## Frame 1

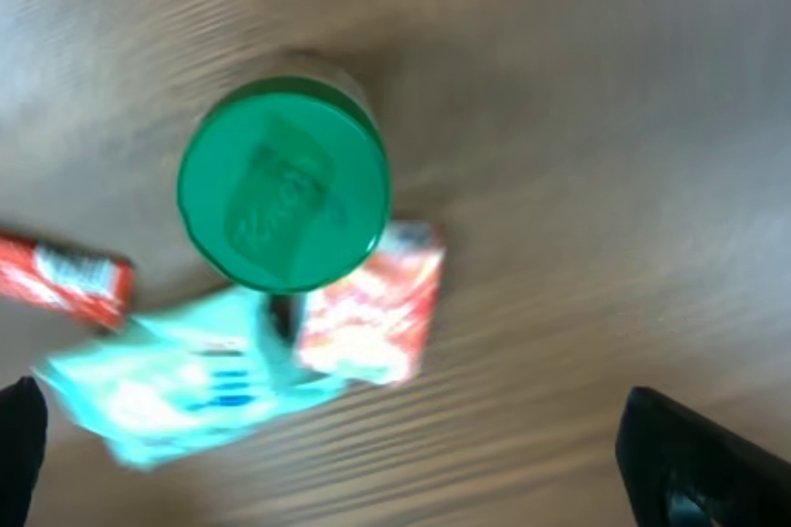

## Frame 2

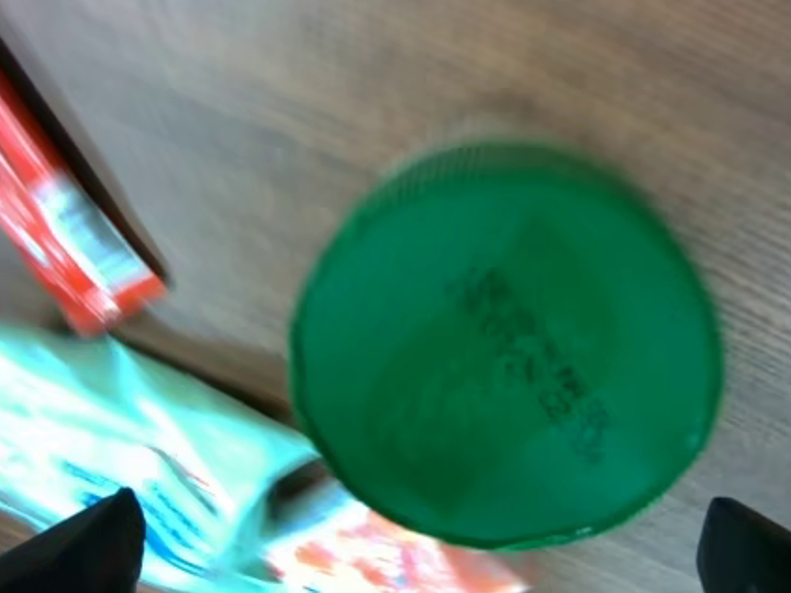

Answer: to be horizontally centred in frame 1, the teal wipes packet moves right.
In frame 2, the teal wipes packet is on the left.
